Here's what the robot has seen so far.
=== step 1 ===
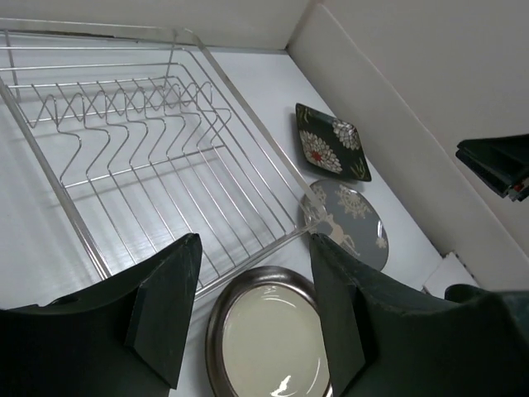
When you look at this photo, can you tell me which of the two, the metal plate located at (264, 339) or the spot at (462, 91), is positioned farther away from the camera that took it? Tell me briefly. That would be the spot at (462, 91).
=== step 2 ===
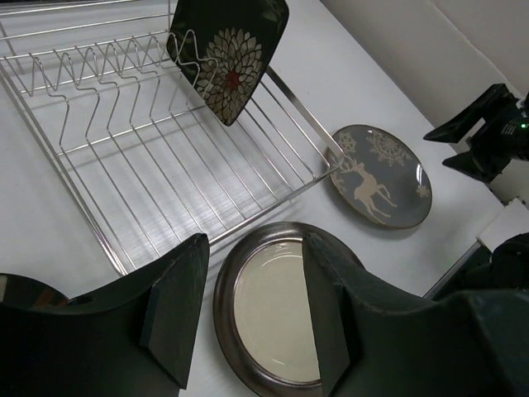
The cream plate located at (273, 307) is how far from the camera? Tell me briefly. The camera is 40.5 centimeters from the cream plate located at (273, 307).
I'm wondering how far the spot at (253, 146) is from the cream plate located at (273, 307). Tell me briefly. About 25.2 centimeters.
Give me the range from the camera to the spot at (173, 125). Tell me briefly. Close to 49.1 centimeters.
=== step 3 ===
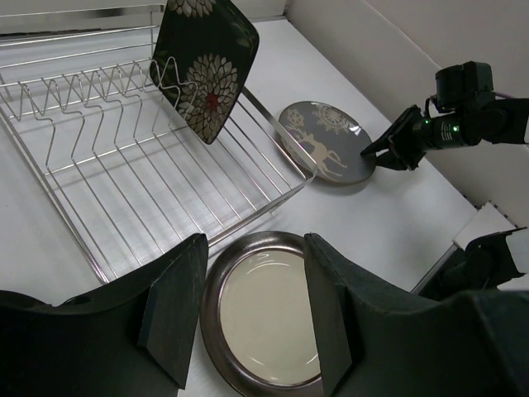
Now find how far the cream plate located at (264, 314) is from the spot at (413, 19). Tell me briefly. Roughly 69.7 centimeters in a straight line.
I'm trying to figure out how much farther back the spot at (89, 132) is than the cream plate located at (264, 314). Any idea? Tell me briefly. The spot at (89, 132) is 6.5 centimeters farther back.
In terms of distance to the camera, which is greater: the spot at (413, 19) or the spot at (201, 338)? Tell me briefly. It's the spot at (413, 19).
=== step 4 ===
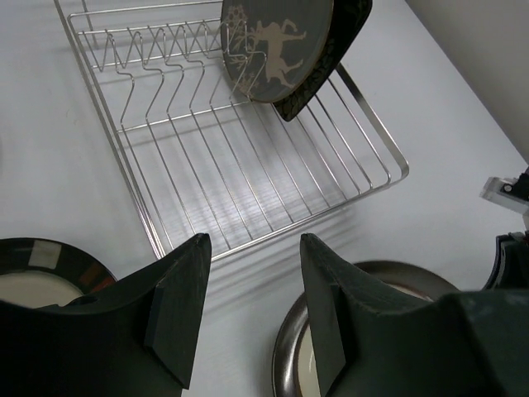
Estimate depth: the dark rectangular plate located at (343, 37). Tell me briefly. The dark rectangular plate located at (343, 37) sits about 35.5 centimeters away.
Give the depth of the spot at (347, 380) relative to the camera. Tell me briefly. Looks like 7.2 centimeters.
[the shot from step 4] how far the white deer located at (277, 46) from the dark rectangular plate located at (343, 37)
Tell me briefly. Roughly 9.6 centimeters in a straight line.
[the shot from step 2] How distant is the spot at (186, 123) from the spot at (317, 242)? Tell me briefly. I get 42.5 centimeters.
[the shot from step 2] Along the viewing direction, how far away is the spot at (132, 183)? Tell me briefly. Approximately 42.8 centimeters.
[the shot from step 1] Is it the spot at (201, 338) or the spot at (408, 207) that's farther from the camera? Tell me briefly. The spot at (408, 207) sits farther back.
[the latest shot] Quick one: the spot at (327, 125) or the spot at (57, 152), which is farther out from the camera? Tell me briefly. The spot at (327, 125) is further.
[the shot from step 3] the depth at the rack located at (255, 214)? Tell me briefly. It's about 42.2 centimeters away.
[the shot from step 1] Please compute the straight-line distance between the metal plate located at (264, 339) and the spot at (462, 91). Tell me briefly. It comes to 67.2 centimeters.
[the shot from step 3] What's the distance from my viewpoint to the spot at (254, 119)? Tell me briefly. Close to 61.6 centimeters.
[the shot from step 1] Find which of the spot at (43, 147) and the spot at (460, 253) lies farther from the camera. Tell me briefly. The more distant is the spot at (460, 253).
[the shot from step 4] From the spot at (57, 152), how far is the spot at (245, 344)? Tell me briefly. That's roughly 32.0 centimeters.
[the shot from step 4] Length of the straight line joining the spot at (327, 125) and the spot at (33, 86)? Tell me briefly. They're about 41.7 centimeters apart.
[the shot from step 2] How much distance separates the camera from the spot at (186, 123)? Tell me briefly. About 50.0 centimeters from the camera.
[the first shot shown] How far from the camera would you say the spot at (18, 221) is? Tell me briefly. 37.3 centimeters, roughly.
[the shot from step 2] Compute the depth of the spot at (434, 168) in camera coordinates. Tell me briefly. Somewhere near 65.4 centimeters.
